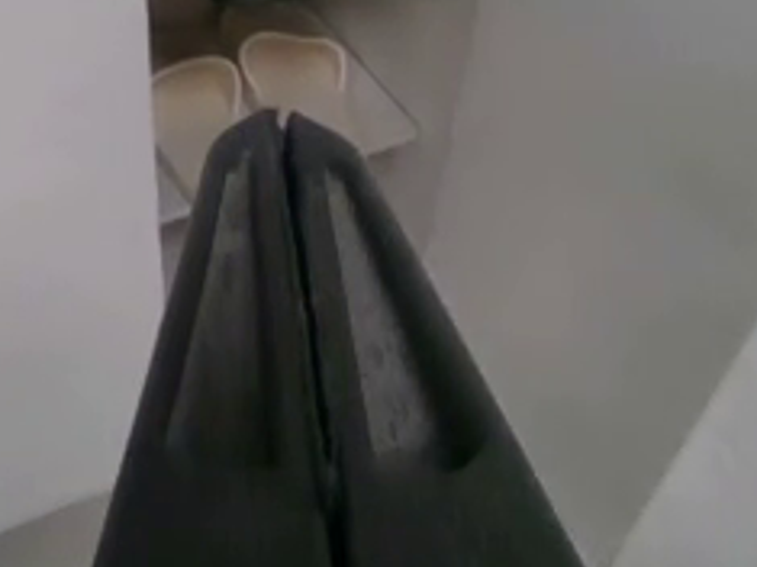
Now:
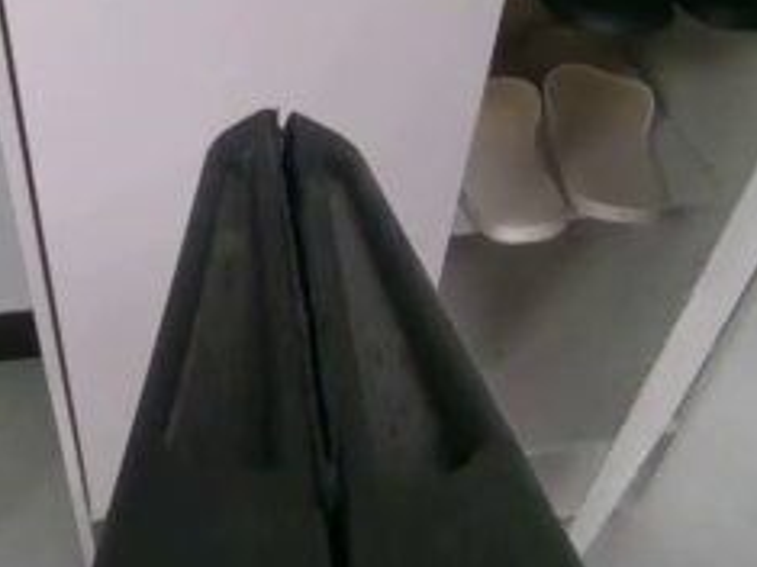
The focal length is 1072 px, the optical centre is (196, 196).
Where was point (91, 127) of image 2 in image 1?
out of view
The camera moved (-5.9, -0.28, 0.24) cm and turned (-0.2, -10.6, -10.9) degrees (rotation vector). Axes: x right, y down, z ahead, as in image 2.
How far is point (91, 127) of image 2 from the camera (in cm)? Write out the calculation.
Same point in image 1: out of view, so can't triangulate
Estimated depth ≈ 54.3 cm
